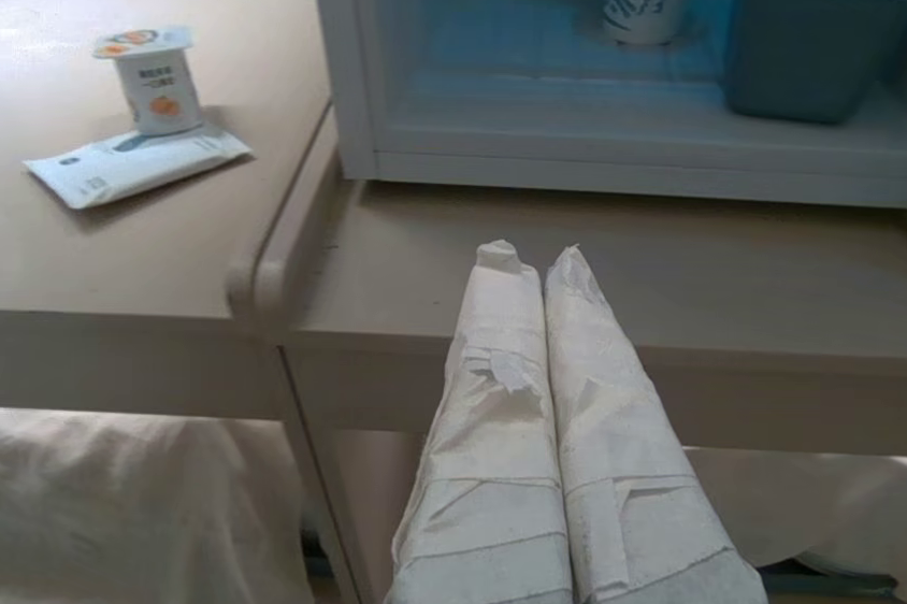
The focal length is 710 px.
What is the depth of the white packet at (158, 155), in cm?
44.6
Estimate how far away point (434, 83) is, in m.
0.444
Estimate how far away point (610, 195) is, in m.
0.446
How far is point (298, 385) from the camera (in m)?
0.410
